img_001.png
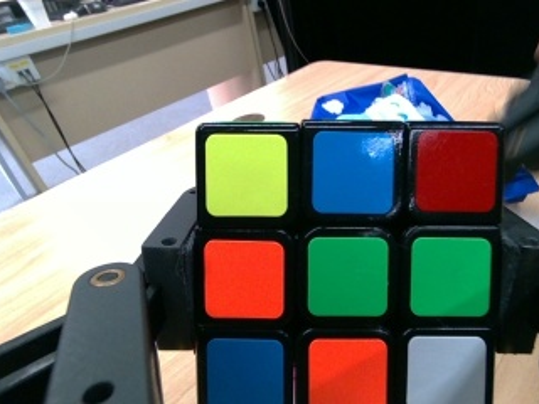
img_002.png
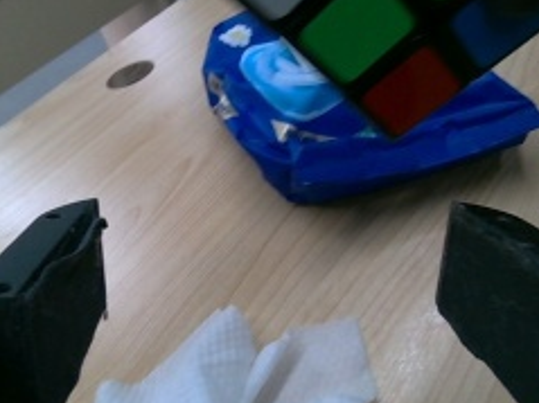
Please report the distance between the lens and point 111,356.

about 0.219 m

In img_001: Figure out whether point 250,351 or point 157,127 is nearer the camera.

point 250,351

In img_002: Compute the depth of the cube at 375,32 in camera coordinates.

about 0.089 m

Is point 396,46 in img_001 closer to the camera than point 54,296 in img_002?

nope

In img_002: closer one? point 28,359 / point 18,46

point 28,359

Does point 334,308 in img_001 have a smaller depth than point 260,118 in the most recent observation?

yep

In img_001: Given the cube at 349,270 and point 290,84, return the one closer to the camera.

the cube at 349,270

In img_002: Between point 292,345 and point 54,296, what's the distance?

about 0.140 m

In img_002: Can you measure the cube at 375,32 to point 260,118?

about 0.185 m

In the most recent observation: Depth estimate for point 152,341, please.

about 0.221 m

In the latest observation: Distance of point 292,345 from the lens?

about 0.197 m

